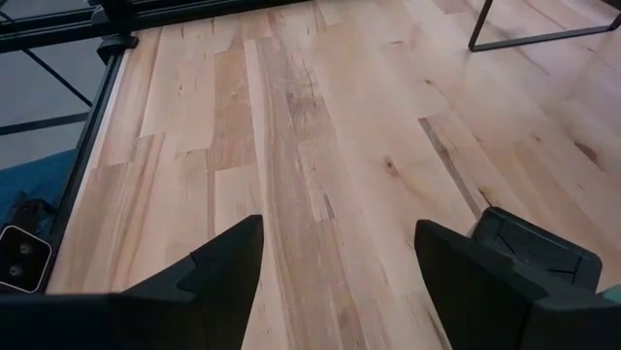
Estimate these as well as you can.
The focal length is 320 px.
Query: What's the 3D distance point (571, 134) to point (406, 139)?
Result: 0.165 m.
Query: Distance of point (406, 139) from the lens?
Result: 0.328 m.
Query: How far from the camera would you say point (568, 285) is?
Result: 0.064 m.
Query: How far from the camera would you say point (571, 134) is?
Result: 0.315 m.
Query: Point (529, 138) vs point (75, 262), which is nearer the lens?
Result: Point (75, 262).
